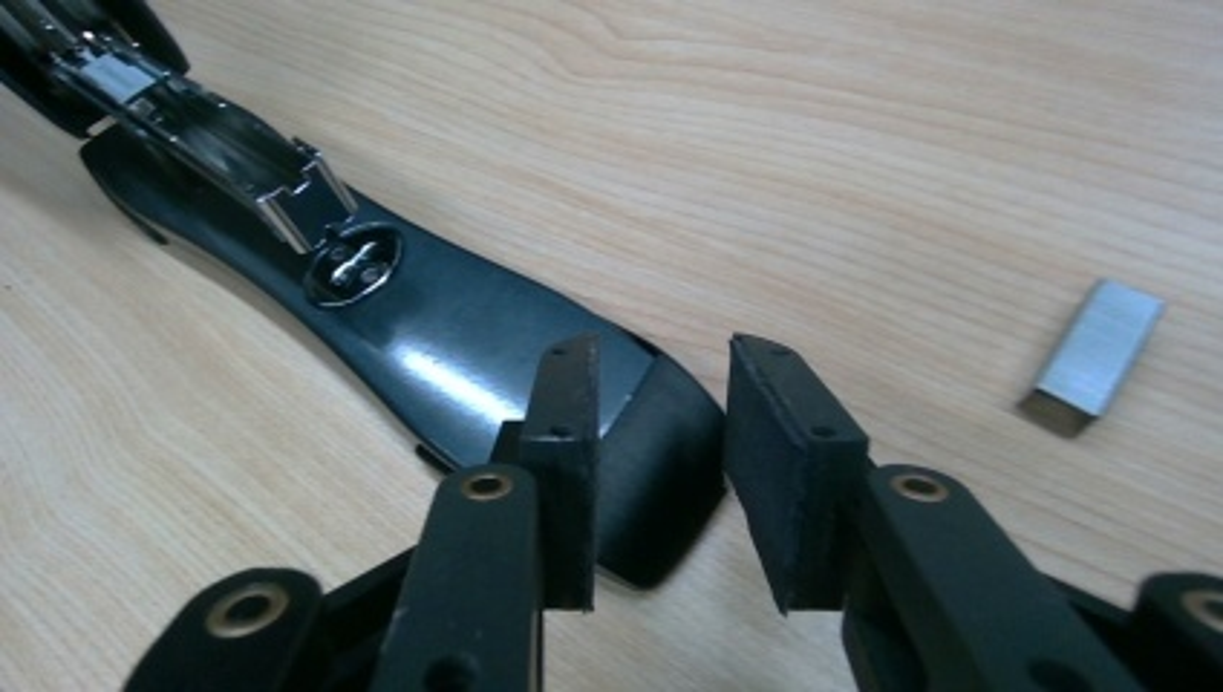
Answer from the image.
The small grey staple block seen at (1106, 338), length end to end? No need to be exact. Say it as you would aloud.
Four centimetres

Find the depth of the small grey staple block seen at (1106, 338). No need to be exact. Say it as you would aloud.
Thirteen centimetres

